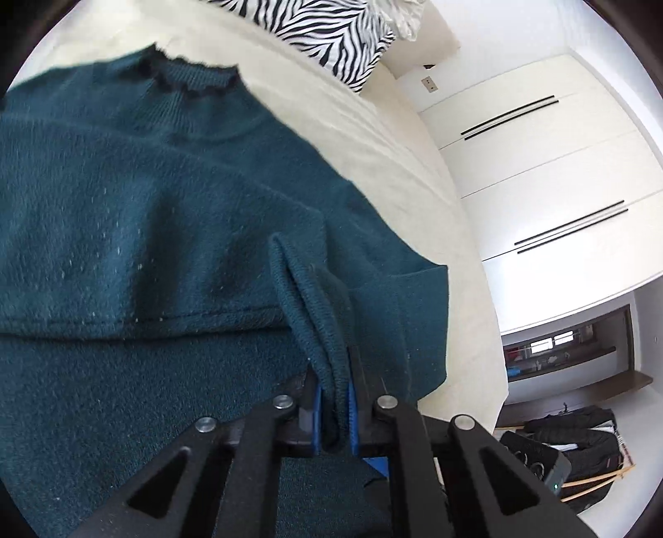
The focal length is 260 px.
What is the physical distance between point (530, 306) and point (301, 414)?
1718 millimetres

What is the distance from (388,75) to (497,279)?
4.540 feet

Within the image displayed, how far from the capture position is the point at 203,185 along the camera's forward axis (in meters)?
0.123

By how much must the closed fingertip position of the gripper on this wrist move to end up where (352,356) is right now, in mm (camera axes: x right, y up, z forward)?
(9, 4, -23)

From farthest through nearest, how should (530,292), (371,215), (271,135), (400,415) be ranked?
1. (530,292)
2. (371,215)
3. (271,135)
4. (400,415)

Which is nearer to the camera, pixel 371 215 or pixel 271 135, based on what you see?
pixel 271 135

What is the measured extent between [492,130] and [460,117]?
29.1 centimetres

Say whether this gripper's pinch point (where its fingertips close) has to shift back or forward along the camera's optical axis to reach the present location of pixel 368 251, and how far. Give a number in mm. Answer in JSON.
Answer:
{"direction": "forward", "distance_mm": 96}

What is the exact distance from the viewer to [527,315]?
4.104 feet

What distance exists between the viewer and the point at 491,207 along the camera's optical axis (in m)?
1.398

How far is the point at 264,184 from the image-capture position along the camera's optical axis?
0.526 feet

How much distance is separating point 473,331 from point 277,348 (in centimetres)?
46.8

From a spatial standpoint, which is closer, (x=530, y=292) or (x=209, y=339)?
(x=209, y=339)

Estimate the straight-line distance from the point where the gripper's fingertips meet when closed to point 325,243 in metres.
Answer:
0.081

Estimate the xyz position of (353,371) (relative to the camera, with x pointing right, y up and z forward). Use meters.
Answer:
(0.008, -0.034, 0.096)

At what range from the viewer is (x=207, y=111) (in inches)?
5.22

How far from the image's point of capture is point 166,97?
0.354ft

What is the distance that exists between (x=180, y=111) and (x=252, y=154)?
0.213 feet

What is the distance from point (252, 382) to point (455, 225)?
65.2 cm

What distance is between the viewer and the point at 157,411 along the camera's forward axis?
0.261ft

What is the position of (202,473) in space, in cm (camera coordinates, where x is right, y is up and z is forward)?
(-3.3, -4.8, 4.5)

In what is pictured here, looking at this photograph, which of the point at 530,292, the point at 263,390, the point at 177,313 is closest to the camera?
the point at 177,313

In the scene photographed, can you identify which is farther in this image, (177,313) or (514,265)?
(514,265)

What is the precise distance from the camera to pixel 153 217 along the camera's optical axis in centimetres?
9.8

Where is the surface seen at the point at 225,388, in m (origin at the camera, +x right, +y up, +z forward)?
(-0.051, -0.050, 0.107)

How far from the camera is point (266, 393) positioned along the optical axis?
12.4cm

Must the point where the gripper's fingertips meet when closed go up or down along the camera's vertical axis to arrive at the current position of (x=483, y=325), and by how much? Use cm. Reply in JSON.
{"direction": "down", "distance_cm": 6.5}
